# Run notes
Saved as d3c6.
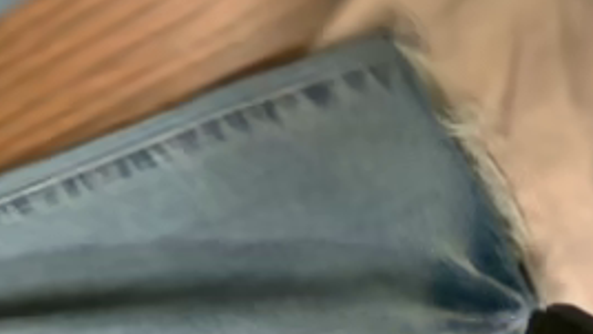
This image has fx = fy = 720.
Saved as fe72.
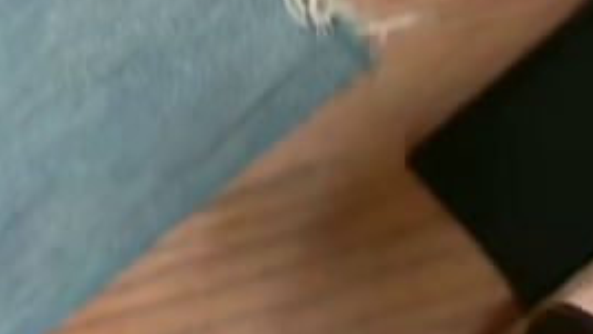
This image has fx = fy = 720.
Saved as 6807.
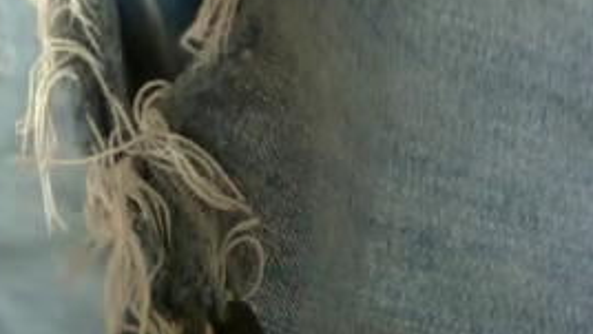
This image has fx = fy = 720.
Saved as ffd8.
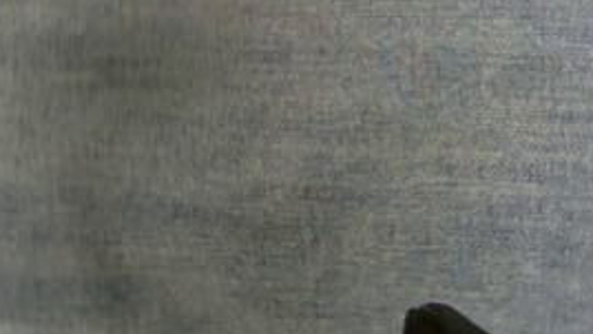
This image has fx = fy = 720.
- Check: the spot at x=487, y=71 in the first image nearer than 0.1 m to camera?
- no
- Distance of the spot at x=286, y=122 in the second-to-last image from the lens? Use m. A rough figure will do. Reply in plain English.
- It's roughly 0.22 m from the lens.
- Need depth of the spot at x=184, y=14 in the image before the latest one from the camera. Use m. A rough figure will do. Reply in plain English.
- Its depth is about 0.21 m.
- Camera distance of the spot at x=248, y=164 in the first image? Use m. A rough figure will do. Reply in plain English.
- It's about 0.29 m away.
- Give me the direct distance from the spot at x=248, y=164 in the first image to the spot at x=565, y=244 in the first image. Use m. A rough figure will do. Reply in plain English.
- The distance is about 0.12 m.
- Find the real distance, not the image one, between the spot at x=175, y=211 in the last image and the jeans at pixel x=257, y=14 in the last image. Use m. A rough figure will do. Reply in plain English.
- It's about 0.06 m.
